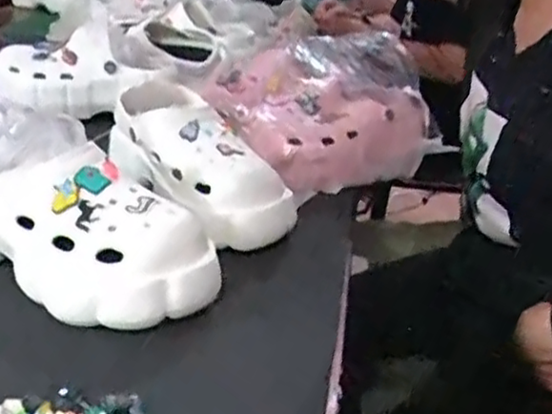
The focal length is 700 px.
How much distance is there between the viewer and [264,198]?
0.645 meters

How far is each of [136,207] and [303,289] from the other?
0.224 m

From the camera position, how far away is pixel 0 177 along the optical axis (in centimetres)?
56.9

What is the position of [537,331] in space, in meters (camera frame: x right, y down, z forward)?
(0.277, 0.132, 0.732)

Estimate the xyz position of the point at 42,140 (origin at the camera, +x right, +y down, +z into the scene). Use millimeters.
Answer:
(-191, -54, 577)

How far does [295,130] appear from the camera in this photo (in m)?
0.802

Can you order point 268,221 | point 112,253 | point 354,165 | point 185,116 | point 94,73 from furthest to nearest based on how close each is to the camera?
point 94,73 → point 354,165 → point 185,116 → point 268,221 → point 112,253

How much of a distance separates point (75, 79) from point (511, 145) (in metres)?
0.573

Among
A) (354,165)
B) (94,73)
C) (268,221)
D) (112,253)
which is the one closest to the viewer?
(112,253)

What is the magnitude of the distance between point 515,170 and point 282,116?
0.937ft

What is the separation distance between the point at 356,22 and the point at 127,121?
1201 millimetres

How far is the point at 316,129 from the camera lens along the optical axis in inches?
31.87

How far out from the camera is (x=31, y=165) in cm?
57.0

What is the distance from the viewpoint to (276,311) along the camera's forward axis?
67.8 centimetres

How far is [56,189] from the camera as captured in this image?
55.6 cm

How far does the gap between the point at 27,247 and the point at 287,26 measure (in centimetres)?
134.0

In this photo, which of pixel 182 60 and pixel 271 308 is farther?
pixel 182 60

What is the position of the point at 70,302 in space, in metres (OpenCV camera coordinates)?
(-0.151, 0.070, 0.517)

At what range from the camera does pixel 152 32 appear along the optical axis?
1.094 m

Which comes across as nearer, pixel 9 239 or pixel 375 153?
pixel 9 239

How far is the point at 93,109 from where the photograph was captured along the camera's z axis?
95.4cm

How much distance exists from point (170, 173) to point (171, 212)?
12.6 centimetres

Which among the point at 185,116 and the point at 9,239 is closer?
the point at 9,239
